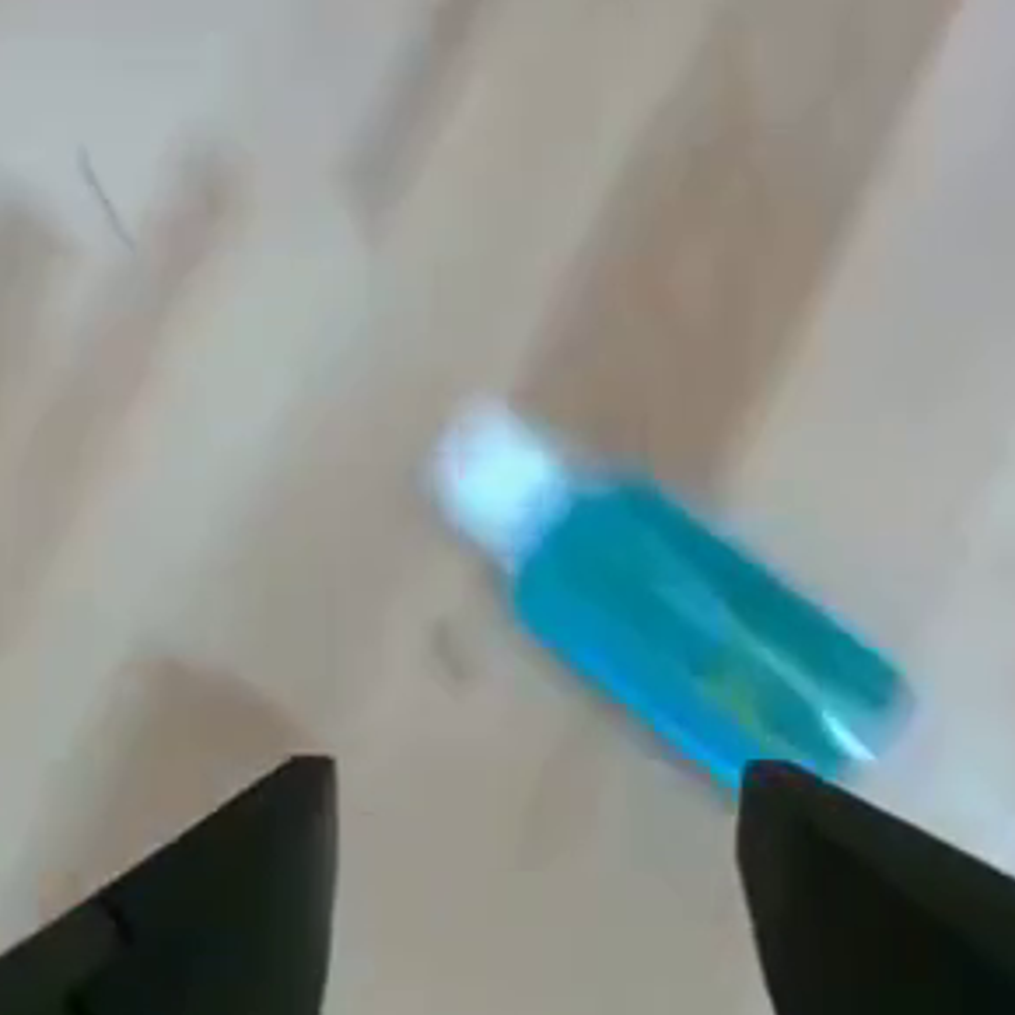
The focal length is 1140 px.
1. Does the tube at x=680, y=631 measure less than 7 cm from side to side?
Yep.
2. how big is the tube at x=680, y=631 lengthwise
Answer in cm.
It's about 10 cm long.
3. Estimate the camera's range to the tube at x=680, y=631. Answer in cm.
I'd say 20 cm.
